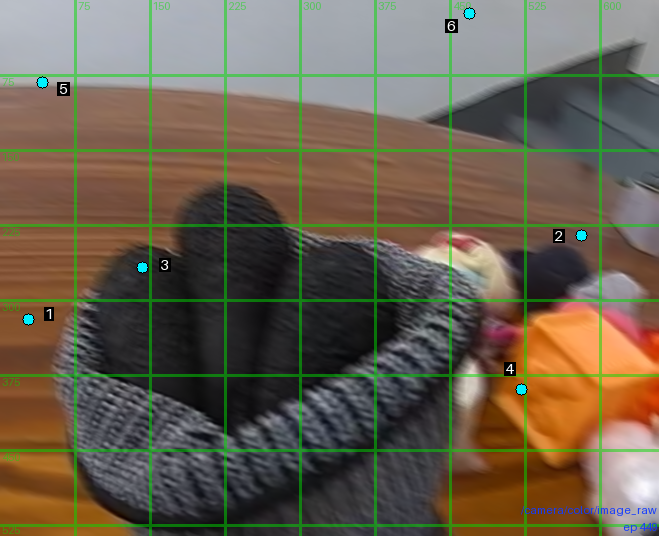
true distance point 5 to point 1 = 174.9 centimetres
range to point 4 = 27.2 centimetres
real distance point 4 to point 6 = 188.6 centimetres
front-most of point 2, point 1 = Point 1
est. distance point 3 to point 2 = 56.5 centimetres
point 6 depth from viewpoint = 185.7 centimetres
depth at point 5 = 168.7 centimetres
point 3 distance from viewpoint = 8.3 centimetres
